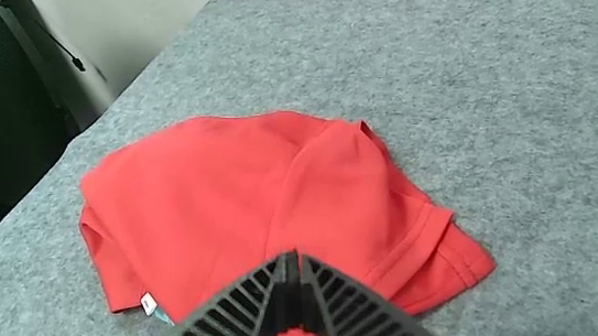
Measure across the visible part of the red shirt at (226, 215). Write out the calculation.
Physical size: about 23.7 cm
Edges: (80, 221), (444, 208)
Size in the image = sqrt((444 - 80)^2 + (221 - 208)^2) = 364 px
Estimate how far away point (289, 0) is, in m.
0.501
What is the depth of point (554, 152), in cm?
28.6
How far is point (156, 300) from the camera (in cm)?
26.6
